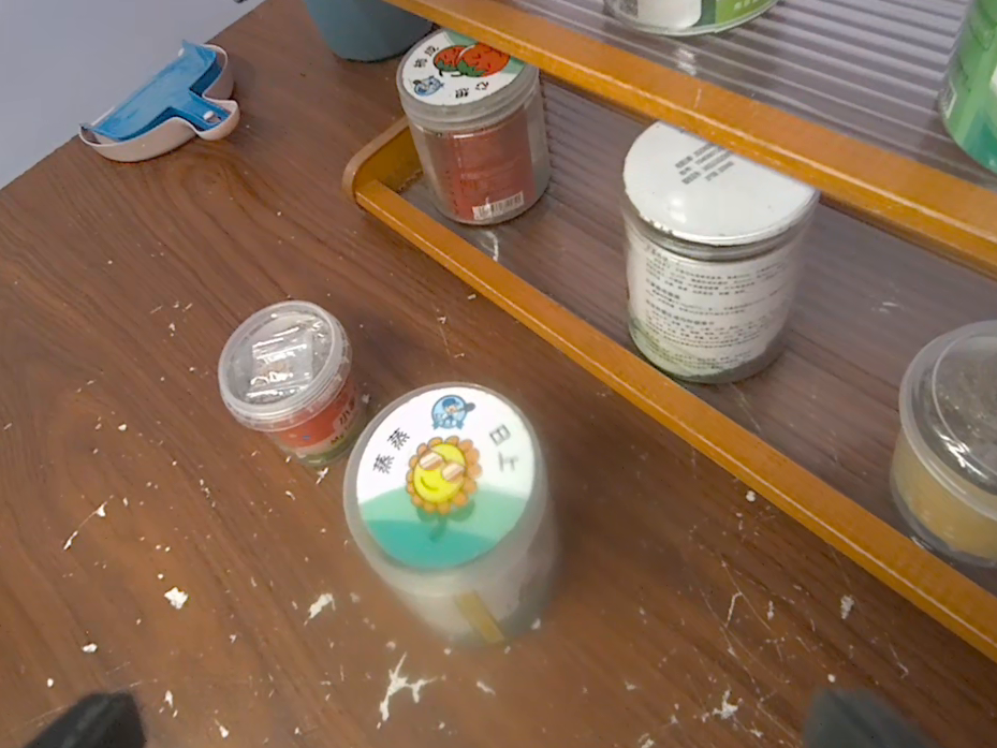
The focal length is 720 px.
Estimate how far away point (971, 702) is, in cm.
28.7
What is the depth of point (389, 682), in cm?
34.2
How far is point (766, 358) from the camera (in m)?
0.372
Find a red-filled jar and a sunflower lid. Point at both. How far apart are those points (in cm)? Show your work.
Red-filled jar: pixel (470, 93), depth ≈ 41.0 cm
Sunflower lid: pixel (442, 483), depth ≈ 29.6 cm
Offset across the image ≈ 18.4 cm
Depth offset = 41.0 - 29.6 = 11.4 cm
Total distance = √(offset across the image² + depth offset²) = √(18.4² + 11.4²) = 21.6 cm
